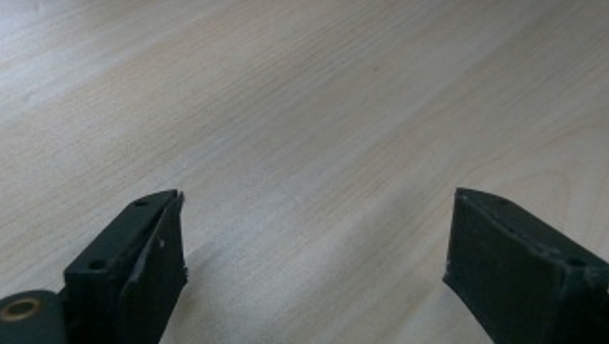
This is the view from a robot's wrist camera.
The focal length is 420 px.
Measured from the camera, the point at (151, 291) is 72 mm away.
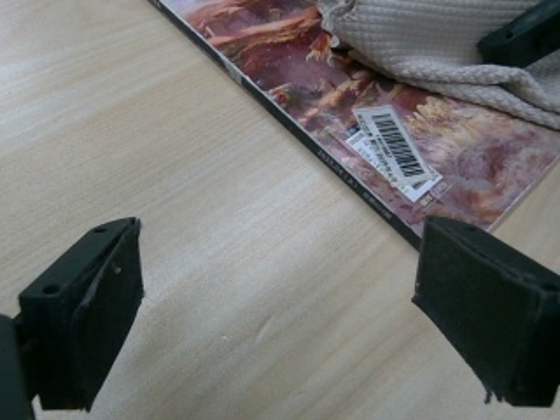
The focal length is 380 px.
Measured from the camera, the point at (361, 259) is 139 mm away.
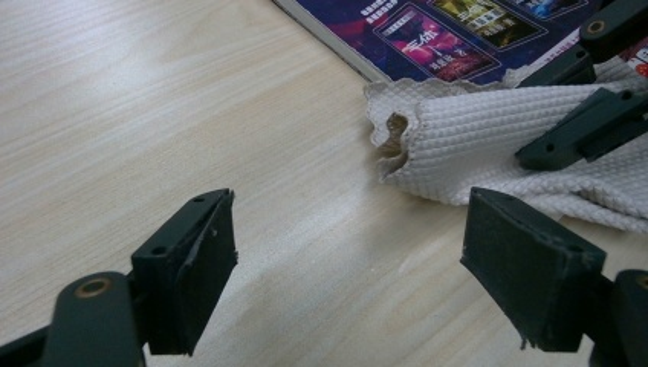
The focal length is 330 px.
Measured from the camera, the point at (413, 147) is 112 mm away.
